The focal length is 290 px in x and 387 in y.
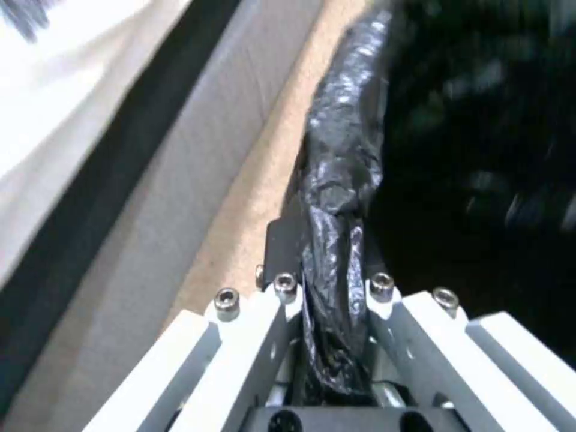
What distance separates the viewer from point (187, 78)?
1.434 ft

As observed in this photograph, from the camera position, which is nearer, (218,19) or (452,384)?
(452,384)

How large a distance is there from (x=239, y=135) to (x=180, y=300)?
255 mm

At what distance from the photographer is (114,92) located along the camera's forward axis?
0.318 meters

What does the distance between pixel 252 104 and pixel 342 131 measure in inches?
20.17

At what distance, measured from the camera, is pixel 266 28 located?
59.3 centimetres

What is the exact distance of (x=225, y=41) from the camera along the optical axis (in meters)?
0.500

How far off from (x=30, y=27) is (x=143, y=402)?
282mm

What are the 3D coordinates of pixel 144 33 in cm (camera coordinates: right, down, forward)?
(-16.6, -15.8, 33.6)

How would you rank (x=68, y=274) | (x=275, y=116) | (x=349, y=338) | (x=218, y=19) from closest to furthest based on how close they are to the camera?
(x=349, y=338)
(x=68, y=274)
(x=218, y=19)
(x=275, y=116)

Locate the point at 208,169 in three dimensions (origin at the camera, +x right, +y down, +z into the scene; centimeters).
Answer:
(-13.7, -6.0, 50.9)

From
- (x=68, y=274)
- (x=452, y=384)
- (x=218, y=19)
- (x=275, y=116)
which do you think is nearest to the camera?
(x=452, y=384)

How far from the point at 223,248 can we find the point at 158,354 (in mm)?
465

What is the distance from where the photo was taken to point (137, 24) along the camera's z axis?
12.65 inches

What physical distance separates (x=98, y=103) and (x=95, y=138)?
29 mm

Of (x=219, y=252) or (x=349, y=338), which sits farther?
(x=219, y=252)

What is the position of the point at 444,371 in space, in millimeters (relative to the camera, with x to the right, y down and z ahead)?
(36, 27, 66)

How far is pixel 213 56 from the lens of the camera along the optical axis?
1.571 feet

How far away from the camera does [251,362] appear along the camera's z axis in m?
0.069

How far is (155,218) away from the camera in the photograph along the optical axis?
16.74 inches

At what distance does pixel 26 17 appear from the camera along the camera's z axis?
0.229m

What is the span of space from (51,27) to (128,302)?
0.885 feet

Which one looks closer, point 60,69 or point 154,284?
point 60,69
